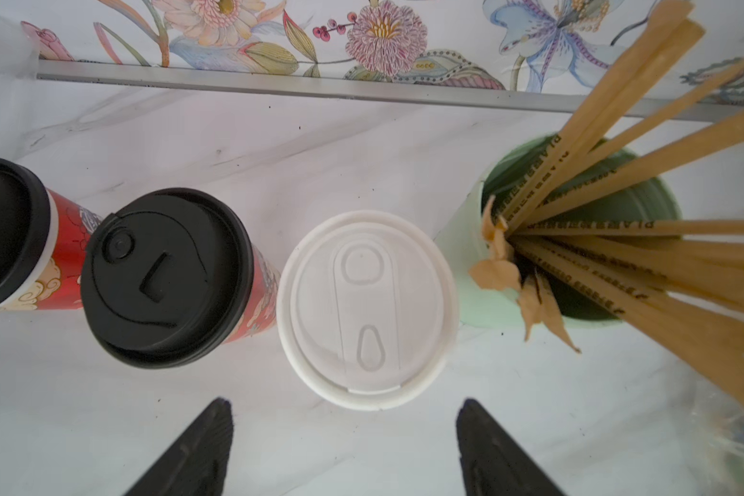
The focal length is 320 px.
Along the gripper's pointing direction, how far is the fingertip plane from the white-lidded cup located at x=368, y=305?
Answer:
2.1 inches
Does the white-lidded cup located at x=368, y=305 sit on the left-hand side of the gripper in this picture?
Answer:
Nope
